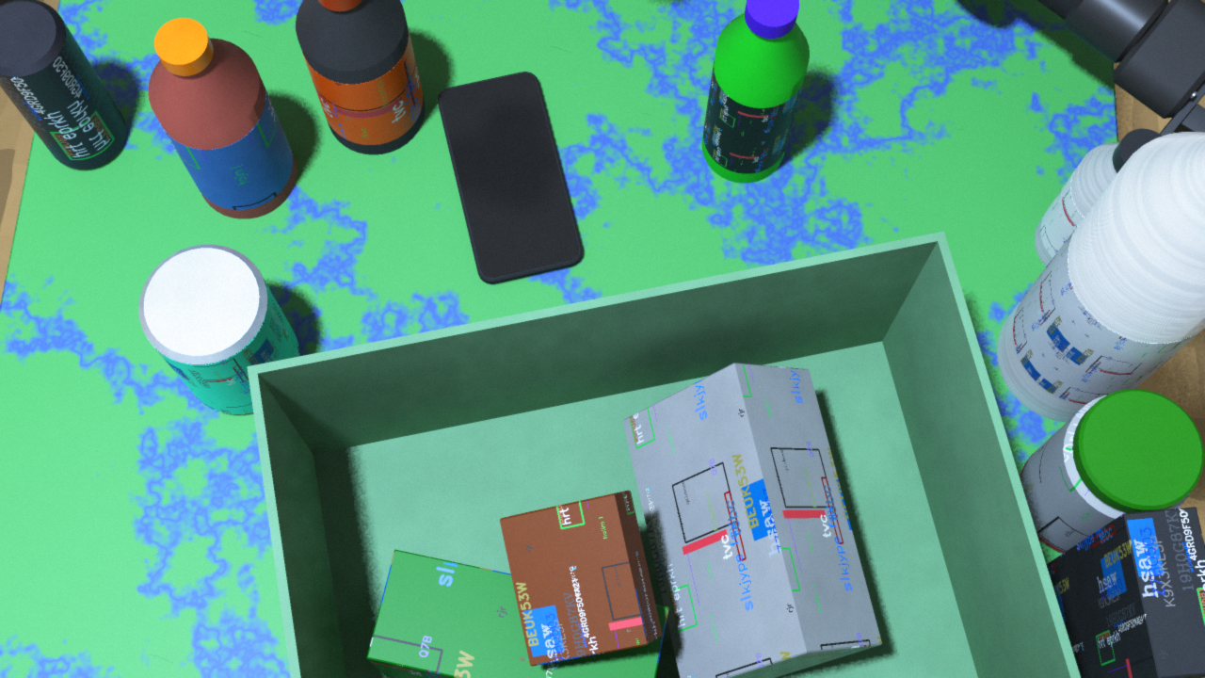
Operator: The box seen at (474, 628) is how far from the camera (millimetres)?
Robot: Maybe 830 millimeters.
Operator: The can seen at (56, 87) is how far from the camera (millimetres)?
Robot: Maybe 919 millimeters.
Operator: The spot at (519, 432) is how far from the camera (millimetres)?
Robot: Maybe 958 millimeters.
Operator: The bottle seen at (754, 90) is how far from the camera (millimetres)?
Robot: Maybe 899 millimeters.
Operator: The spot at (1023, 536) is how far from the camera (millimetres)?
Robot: Maybe 775 millimeters.
